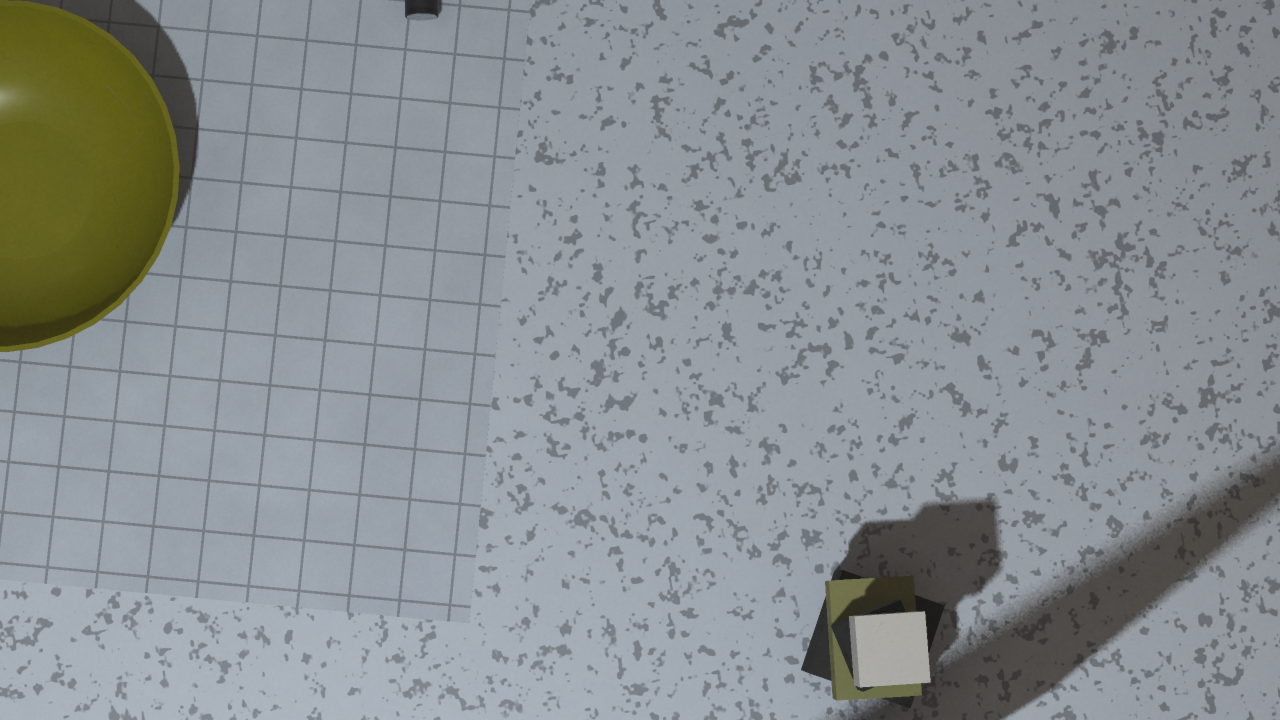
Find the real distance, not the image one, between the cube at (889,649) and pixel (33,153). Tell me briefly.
Straight line: 0.54 m.

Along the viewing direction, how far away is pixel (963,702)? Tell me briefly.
1.42 m from the camera.

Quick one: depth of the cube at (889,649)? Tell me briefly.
Approximately 1.27 m.

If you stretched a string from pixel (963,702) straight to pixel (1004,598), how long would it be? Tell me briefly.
Best guess: 0.06 m.

